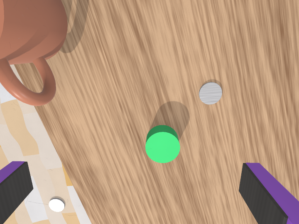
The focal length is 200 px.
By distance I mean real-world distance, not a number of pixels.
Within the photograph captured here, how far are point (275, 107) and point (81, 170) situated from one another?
0.217 metres

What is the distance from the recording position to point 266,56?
7.14 inches

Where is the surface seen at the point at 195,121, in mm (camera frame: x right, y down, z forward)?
(47, 10, 203)

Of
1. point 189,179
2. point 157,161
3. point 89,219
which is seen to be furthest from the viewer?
point 89,219

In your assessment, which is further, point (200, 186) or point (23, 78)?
point (200, 186)

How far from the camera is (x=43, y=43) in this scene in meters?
0.153

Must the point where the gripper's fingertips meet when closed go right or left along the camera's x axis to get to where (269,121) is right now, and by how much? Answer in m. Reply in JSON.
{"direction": "right", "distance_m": 0.129}

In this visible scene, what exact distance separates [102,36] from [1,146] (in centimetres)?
17.0

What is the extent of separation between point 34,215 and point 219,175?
0.234 m

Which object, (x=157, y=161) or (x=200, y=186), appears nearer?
(x=157, y=161)

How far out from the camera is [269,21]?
173mm

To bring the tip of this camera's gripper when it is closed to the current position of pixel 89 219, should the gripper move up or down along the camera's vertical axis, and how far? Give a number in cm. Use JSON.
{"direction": "down", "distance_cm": 10.3}

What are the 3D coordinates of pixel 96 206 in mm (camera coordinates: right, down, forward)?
(-64, 115, 240)

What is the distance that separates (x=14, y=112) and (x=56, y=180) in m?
0.090

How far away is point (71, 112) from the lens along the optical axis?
20.5 cm

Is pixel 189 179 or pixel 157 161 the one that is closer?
pixel 157 161

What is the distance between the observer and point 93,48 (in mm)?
185

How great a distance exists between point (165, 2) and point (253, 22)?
79mm

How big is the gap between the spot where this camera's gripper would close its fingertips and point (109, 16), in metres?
0.144

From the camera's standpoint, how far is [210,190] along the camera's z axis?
227 mm

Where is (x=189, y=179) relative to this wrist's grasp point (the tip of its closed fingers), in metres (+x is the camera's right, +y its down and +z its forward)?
(0.053, 0.046, 0.128)

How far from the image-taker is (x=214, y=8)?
0.171m

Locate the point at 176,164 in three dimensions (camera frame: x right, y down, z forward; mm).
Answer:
(30, 58, 219)

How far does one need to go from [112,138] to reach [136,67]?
0.261 ft

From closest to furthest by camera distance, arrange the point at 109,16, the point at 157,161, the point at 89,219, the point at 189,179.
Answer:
the point at 109,16
the point at 157,161
the point at 189,179
the point at 89,219

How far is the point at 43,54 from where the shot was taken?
167 millimetres

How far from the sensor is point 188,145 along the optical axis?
211 mm
